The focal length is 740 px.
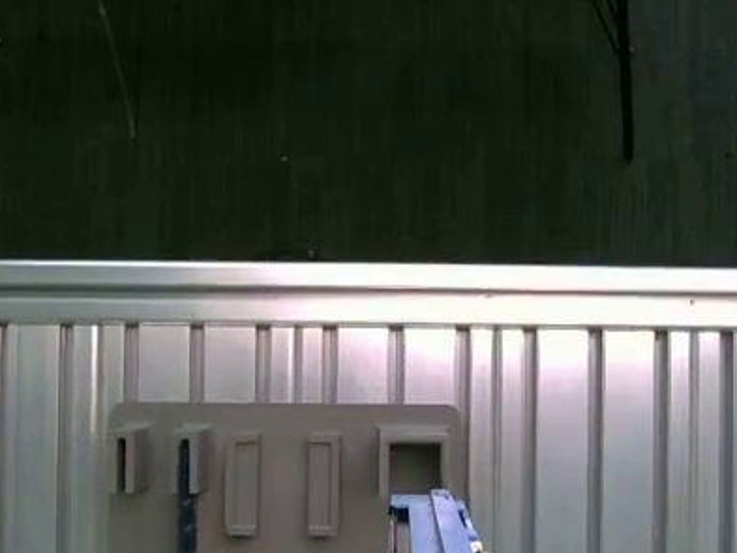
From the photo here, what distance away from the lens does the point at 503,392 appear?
1.422 feet

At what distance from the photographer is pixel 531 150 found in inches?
47.19

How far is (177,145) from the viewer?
1.247m

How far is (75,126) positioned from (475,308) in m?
1.024

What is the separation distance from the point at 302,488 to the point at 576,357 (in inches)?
7.03

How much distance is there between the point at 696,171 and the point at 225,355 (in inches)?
38.66

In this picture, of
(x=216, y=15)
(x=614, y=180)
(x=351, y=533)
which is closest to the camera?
(x=351, y=533)

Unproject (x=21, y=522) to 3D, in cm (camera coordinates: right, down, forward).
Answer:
(-20.5, 14.5, 43.2)

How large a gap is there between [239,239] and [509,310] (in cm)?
83.7

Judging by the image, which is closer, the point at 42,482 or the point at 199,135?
the point at 42,482

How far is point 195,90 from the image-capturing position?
49.42 inches

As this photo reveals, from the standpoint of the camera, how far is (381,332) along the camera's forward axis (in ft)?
1.441

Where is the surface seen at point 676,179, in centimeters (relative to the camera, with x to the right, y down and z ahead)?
(49.0, -15.4, 118.1)

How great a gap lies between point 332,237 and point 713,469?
843mm

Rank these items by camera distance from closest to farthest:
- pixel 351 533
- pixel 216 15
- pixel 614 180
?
pixel 351 533 < pixel 614 180 < pixel 216 15

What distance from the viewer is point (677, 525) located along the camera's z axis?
1.379 feet

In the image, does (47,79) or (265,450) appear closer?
(265,450)

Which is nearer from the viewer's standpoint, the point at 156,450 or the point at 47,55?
the point at 156,450

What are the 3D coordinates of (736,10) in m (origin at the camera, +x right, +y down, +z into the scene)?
(0.591, -0.427, 1.210)

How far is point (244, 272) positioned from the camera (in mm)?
443

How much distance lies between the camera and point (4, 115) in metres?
1.278

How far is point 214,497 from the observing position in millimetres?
423

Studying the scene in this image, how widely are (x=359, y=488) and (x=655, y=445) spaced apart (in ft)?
0.584
